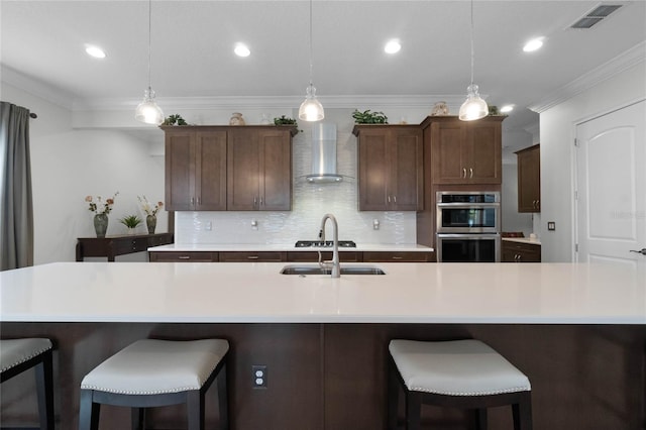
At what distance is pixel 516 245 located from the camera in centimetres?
472

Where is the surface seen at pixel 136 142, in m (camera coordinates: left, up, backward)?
(3.50, 1.36, -5.76)

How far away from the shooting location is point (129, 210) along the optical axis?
554 cm

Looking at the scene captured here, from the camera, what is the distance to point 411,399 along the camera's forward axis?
104 cm

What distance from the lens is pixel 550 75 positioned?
3.39 meters

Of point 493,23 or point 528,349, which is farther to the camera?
point 493,23

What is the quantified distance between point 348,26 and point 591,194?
10.5 feet

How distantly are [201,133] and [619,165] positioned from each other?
4.57 metres

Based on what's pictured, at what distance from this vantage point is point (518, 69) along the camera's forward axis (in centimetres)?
326

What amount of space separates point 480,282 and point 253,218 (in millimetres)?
3057

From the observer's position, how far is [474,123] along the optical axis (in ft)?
11.3

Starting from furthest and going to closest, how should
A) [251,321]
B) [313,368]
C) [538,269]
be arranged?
[538,269] → [313,368] → [251,321]

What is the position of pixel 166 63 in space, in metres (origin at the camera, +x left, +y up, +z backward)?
(1.59, 1.54, -3.10)

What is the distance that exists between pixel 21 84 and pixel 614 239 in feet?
21.8

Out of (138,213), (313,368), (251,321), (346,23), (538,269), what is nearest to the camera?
(251,321)

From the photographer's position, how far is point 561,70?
328 centimetres

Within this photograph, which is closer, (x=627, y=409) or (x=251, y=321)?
(x=251, y=321)

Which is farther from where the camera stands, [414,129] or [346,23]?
[414,129]

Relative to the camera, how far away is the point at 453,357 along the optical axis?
3.75 feet

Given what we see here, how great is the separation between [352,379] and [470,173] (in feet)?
9.34

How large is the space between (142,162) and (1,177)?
2.68 m

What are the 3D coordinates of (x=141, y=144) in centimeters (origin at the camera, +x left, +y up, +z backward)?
(349, 135, -589)

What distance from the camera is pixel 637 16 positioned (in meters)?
2.44
